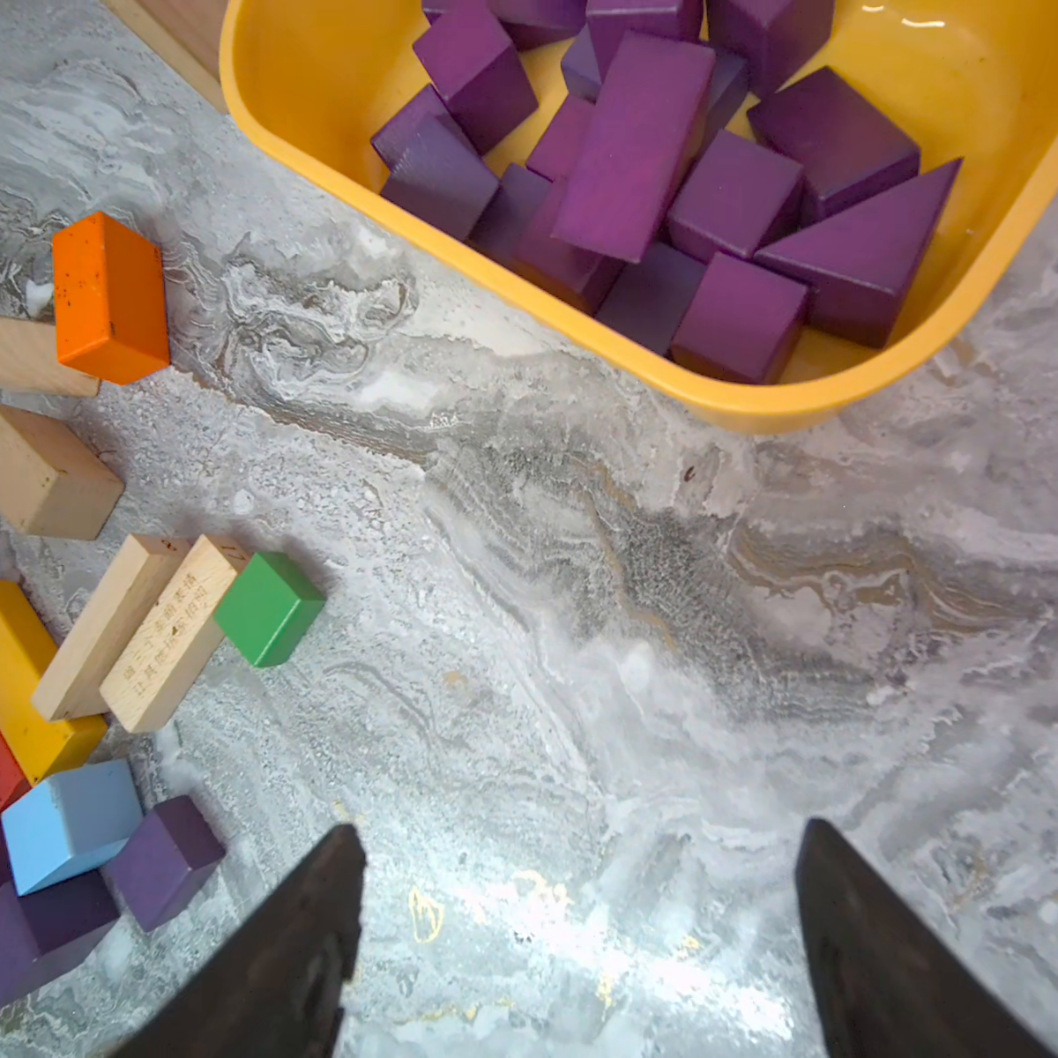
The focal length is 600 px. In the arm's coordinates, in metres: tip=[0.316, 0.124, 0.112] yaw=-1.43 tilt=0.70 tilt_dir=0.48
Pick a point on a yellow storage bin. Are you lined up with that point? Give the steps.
Yellow storage bin: pixel (756, 407)
Spot straight below the gripper: (656, 751)
Gap right in the picture ~ 0.032 m
Gap up in the picture ~ 0.079 m
Picture right, in the arm's axes = (cos(yaw), sin(yaw)) = (cos(-1.43), sin(-1.43)) = (0.140, -0.990)
Picture up, in the arm's axes = (-sin(yaw), cos(yaw)) = (0.990, 0.140)
Move = gap right * picture right + gap up * picture up = 0.032 * (0.140, -0.990) + 0.079 * (0.990, 0.140) = (0.083, -0.021) m
New position = tip + move = (0.316, 0.124) + (0.083, -0.021) = (0.399, 0.103) m
Length of the move = sqrt(0.083**2 + (-0.021)**2) = 0.086 m
Lined up (within 0.02 m)? 0.086 >= 0.02, so no
